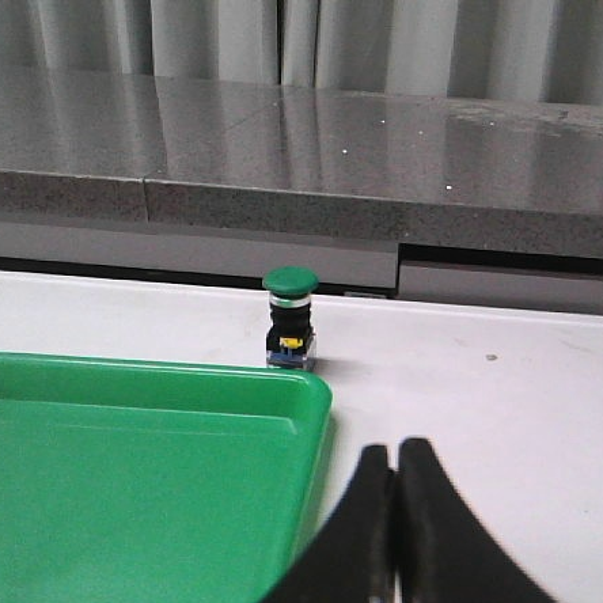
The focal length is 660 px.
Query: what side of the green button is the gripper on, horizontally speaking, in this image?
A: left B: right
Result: B
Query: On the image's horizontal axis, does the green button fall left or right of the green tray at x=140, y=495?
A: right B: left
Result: A
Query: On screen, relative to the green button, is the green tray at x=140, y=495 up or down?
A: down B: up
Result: A
